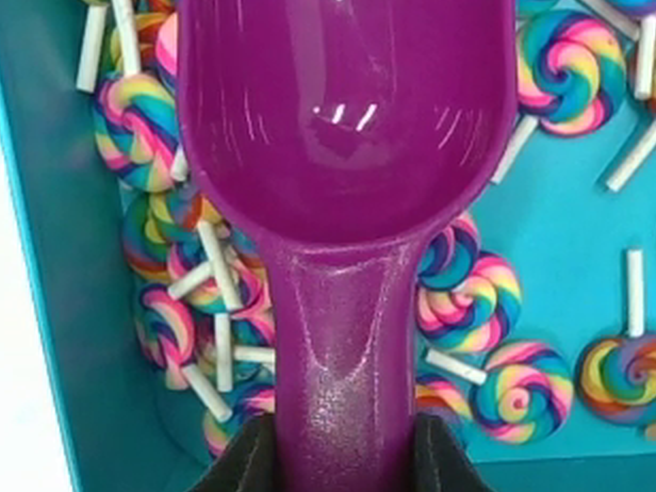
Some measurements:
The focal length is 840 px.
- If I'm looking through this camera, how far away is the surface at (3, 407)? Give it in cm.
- about 22.2 cm
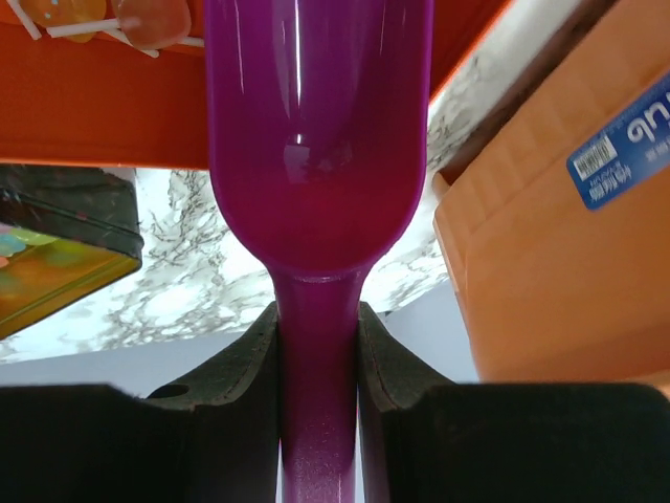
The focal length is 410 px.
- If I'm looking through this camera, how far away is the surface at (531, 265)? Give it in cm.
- about 20.7 cm
